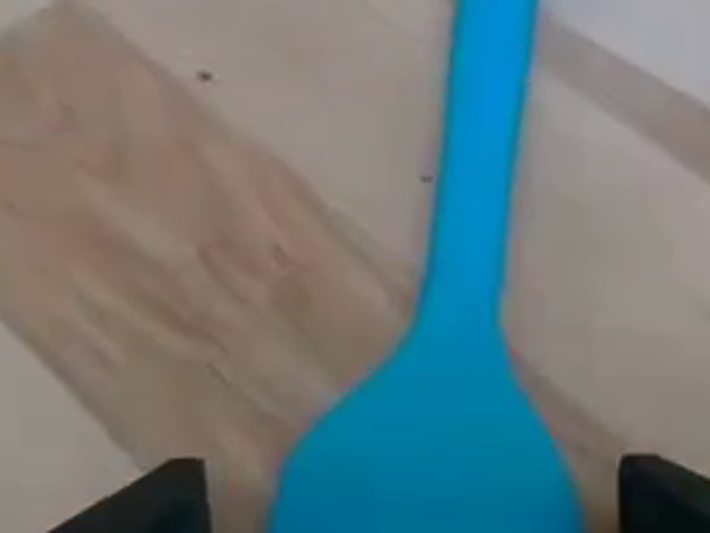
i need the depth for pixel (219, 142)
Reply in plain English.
The distance from the camera to pixel (219, 142) is 141 millimetres.
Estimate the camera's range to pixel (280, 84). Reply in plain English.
From the lens, pixel (280, 84) is about 148 millimetres away.
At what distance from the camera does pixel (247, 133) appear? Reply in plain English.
Pixel (247, 133) is at a depth of 142 millimetres.
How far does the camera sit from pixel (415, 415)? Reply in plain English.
Judging by eye, pixel (415, 415) is 114 millimetres from the camera.
